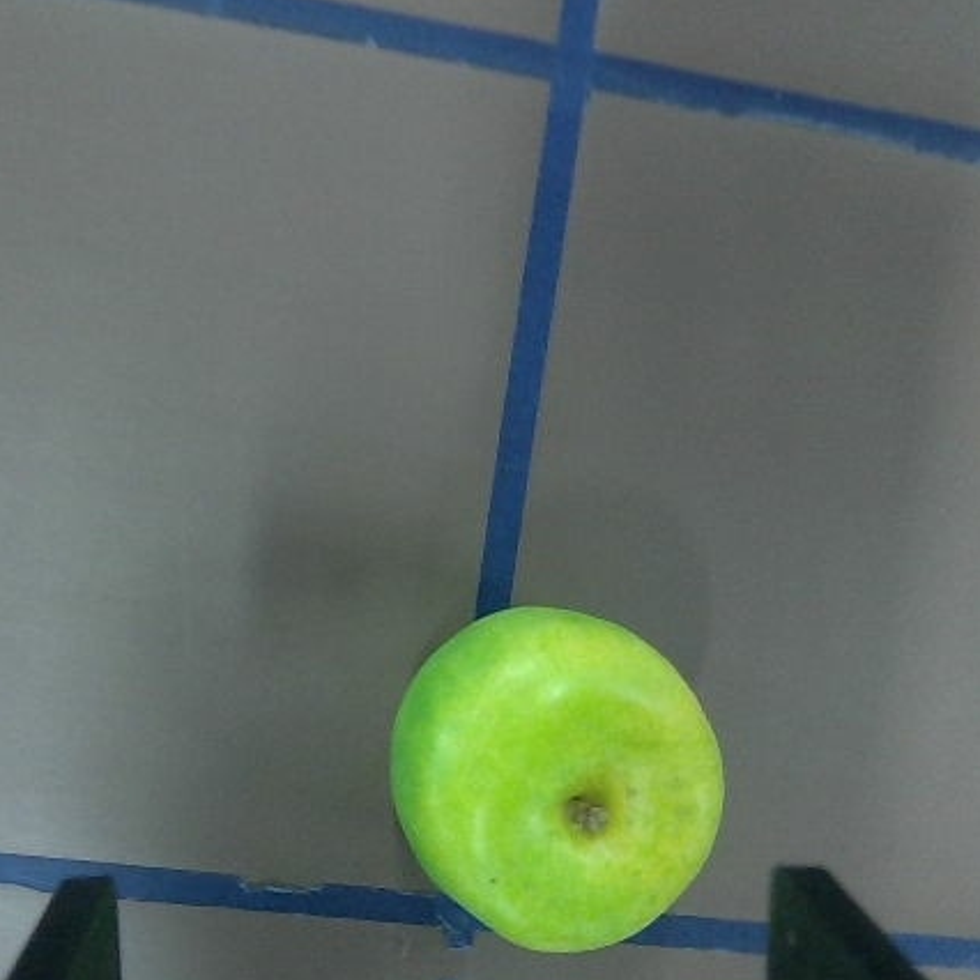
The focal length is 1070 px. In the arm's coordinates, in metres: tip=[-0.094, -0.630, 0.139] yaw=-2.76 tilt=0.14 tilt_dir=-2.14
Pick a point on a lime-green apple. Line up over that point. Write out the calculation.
Lime-green apple: pixel (560, 783)
Where the gripper would land: (346, 700)
Gap right in the image ~ 0.042 m
Gap up in the image ~ -0.007 m
Image right, in the arm's axes = (cos(yaw), sin(yaw)) = (cos(-2.76), sin(-2.76)) = (-0.928, -0.372)
Image up, in the arm's axes = (-sin(yaw), cos(yaw)) = (0.372, -0.928)
Move = gap right * image right + gap up * image up = 0.042 * (-0.928, -0.372) + (-0.007) * (0.372, -0.928) = (-0.042, -0.009) m
New position = tip + move = (-0.094, -0.630) + (-0.042, -0.009) = (-0.136, -0.639) m
Length of the move = sqrt((-0.042)**2 + (-0.009)**2) = 0.043 m
Lined up to begin with (within 0.02 m)? 0.043 >= 0.02, so no
